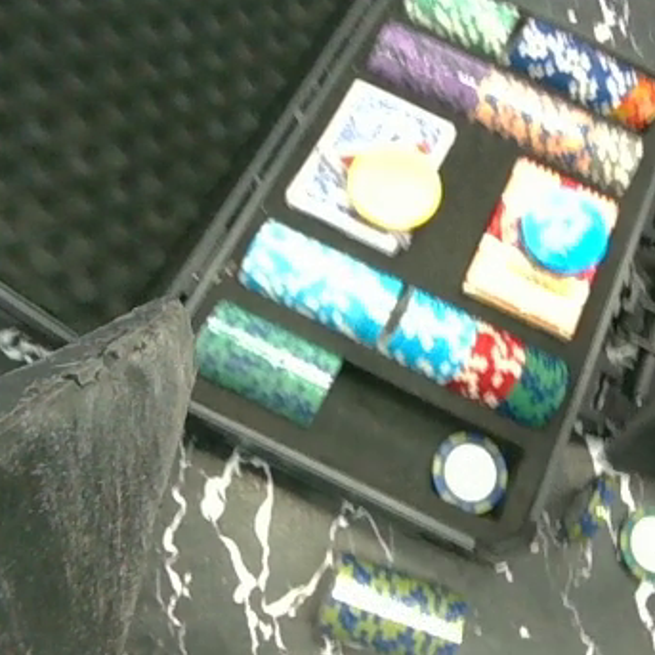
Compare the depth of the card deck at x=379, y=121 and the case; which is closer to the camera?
the case

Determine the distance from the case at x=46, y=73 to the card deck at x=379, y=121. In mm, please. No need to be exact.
176 mm

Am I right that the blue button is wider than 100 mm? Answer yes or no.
no

